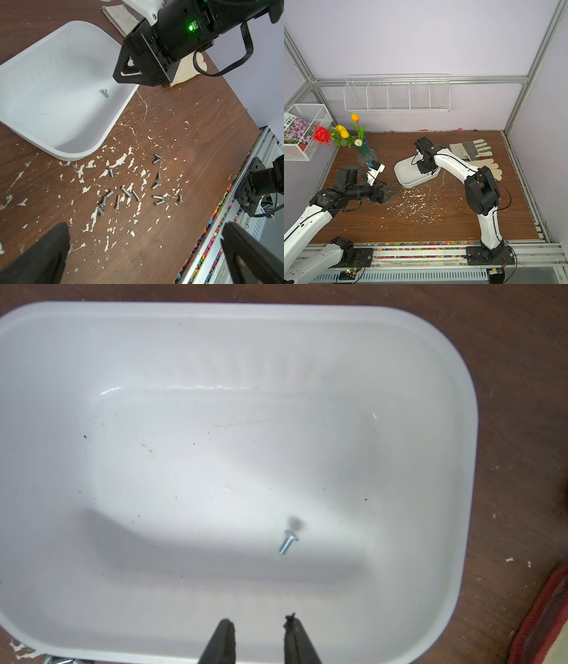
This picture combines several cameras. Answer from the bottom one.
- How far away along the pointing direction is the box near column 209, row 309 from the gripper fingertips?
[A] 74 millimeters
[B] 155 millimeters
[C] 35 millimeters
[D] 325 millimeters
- A
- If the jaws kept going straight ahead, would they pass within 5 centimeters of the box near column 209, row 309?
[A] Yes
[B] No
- B
